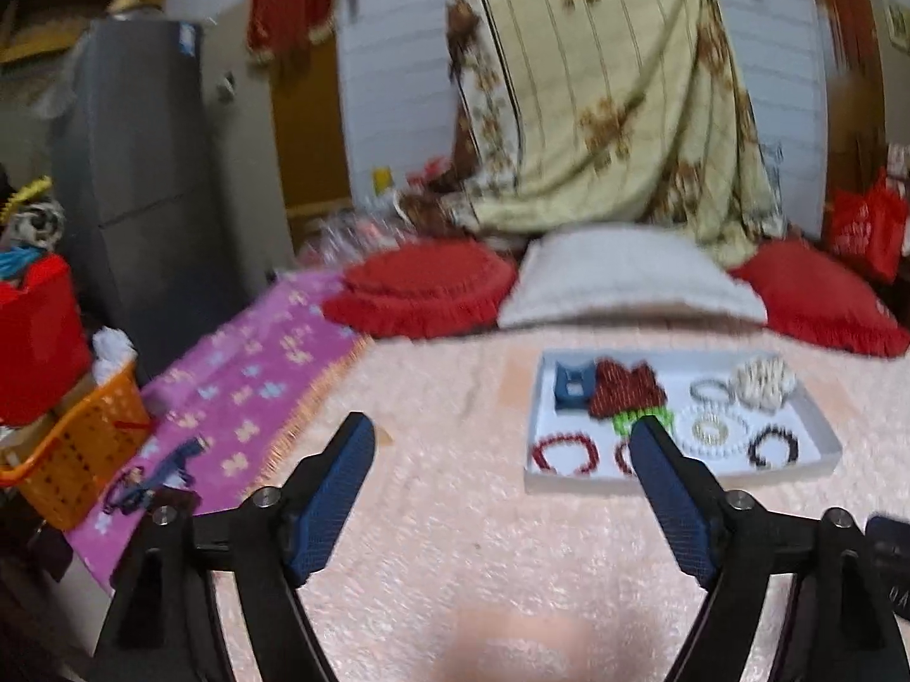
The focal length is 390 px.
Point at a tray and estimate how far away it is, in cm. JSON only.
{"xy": [677, 367], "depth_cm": 47.2}
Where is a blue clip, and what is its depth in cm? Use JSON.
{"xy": [575, 382], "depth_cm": 45.2}
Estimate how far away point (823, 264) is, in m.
0.556
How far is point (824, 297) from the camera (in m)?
0.506
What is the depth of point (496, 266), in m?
0.659
